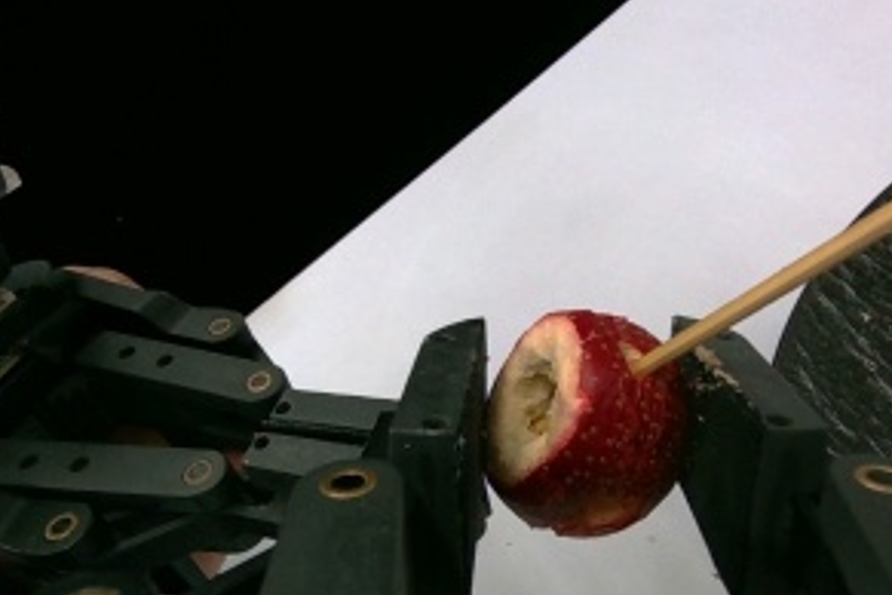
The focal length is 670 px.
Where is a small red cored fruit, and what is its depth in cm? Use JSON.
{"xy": [583, 424], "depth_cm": 8.1}
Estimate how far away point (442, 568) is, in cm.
7.2
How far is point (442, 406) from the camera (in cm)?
7.8
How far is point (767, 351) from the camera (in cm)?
19.2
